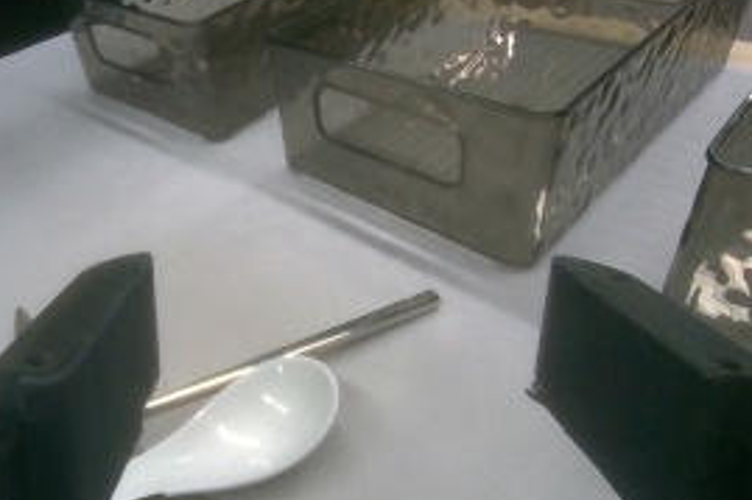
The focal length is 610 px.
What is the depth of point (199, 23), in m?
0.332
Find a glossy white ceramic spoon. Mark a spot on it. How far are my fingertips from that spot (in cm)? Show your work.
Where the fingertips would meet: pixel (340, 287), depth ≈ 11.2 cm
Glossy white ceramic spoon: pixel (255, 431), depth ≈ 21.8 cm
Forward = object depth - fingertip depth = 21.8 - 11.2 = 10.6 cm
Right of the fingertips ≈ -2.2 cm
Down from the fingertips ≈ 5.8 cm
Distance = √(forward² + right² + down²) = √(10.6² + (-2.2)² + 5.8²) = 12.3 cm
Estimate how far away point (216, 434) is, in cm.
21.8
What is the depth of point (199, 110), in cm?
37.1
